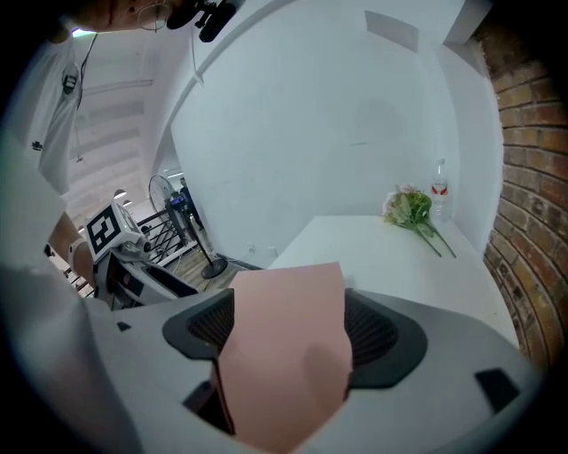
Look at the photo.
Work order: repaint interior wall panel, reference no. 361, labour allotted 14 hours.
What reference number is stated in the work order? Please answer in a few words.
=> No. 361
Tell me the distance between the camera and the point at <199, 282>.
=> The point at <199, 282> appears at a camera distance of 1710 millimetres.
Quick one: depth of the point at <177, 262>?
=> Relative to the camera, the point at <177, 262> sits at a depth of 2469 millimetres.
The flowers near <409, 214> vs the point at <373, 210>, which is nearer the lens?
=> In the comparison between the flowers near <409, 214> and the point at <373, 210>, the closer to the camera is the flowers near <409, 214>.
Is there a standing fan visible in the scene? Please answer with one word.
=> Yes
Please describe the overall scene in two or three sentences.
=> The wide-angle view shows a gripper holding a pinkish object in front of a white surface, on which a bunch of flowers and a clear bottle have been placed. A pale wall stands behind the surface, with a brick wall to the right. On the left, a black fan and a black-and-white square marker are visible in the room beyond.
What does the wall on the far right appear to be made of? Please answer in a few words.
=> Brown bricks with mortar
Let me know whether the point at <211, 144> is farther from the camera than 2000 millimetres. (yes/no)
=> no
